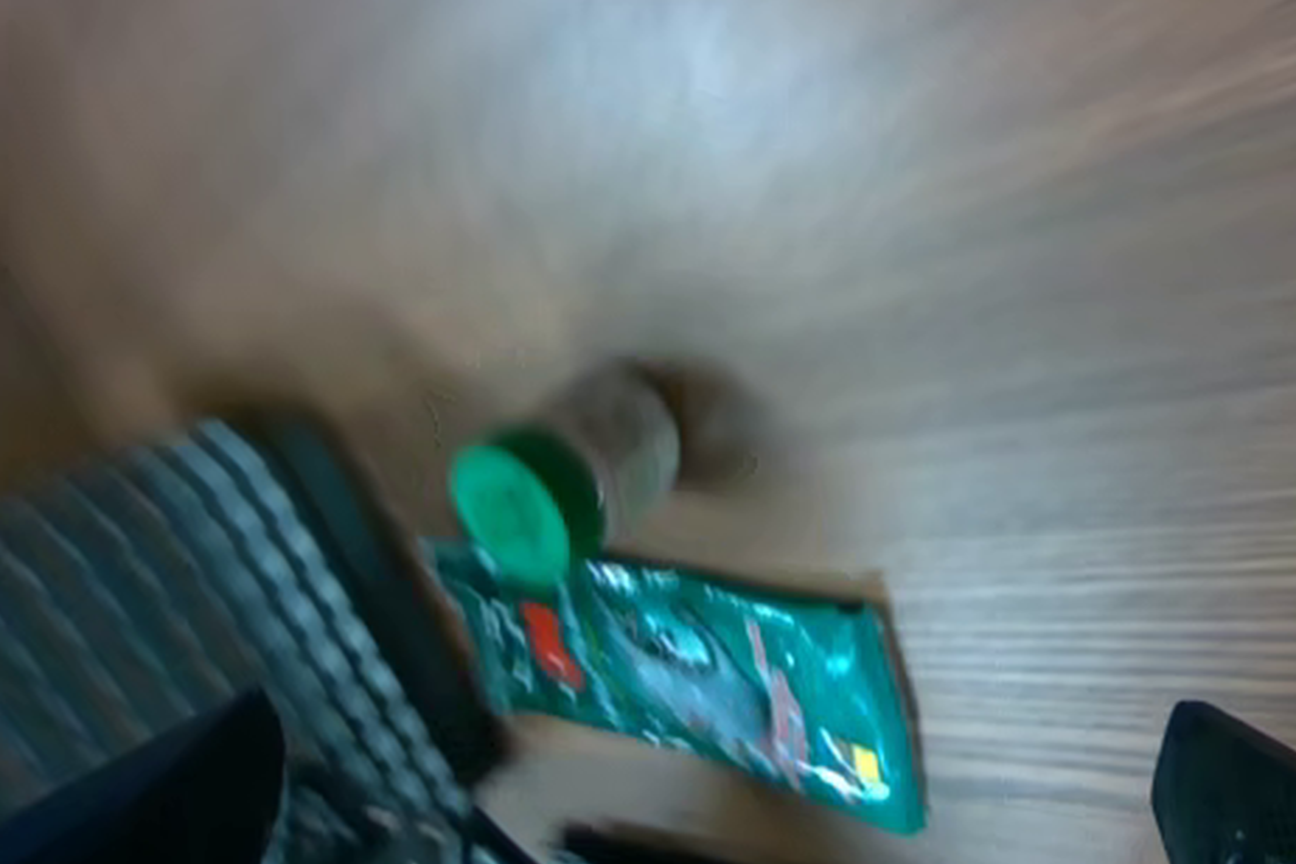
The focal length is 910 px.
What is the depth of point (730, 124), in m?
0.332
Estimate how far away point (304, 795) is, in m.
0.439
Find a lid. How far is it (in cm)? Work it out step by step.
Pixel: (523, 483)
Edges: (481, 443), (575, 558)
Span in the image = √((575 - 481)² + (558 - 443)²) = 149 px
Actual span ≈ 5.9 cm
Distance from the camera = focal length · actual span / span in the image = 910 · 5.9 / 149 = 36.0 cm
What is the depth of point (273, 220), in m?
0.516
